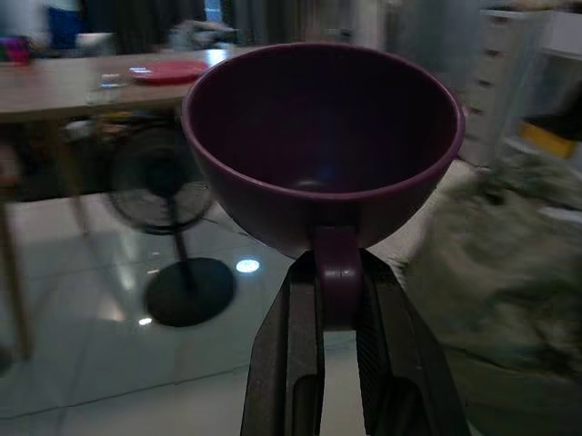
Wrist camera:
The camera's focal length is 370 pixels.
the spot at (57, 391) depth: 0.974 m
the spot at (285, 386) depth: 0.065 m
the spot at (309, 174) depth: 0.170 m
